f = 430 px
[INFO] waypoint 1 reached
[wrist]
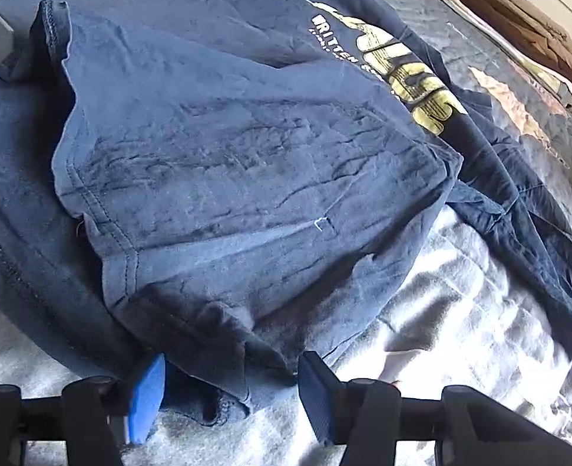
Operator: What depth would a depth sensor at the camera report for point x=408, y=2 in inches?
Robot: 36.2 in.
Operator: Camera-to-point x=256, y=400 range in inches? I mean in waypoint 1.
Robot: 5.7 in.
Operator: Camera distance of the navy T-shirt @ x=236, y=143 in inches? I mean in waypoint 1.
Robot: 10.0 in.
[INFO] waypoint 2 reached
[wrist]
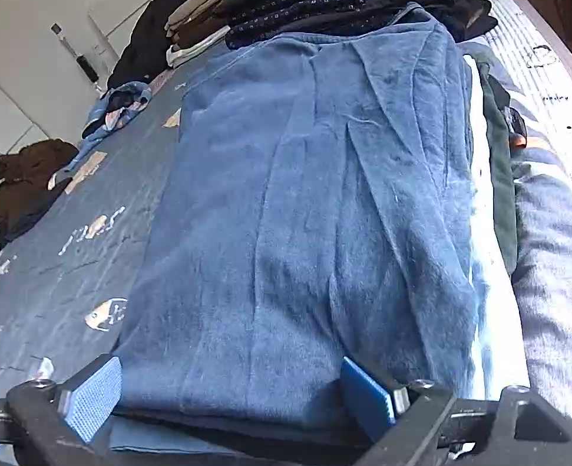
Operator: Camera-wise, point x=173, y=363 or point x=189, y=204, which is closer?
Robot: Point x=173, y=363.
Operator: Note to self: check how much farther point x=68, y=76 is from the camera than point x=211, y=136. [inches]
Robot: 80.4 in.
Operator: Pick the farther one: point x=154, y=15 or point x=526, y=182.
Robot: Point x=154, y=15.
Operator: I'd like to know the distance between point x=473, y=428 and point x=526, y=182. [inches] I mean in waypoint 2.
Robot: 11.3 in.
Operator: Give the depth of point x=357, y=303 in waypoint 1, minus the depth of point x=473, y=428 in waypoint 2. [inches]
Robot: 5.0 in.
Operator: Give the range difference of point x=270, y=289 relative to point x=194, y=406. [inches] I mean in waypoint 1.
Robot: 2.5 in.
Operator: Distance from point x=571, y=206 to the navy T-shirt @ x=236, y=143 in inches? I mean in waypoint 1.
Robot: 22.3 in.
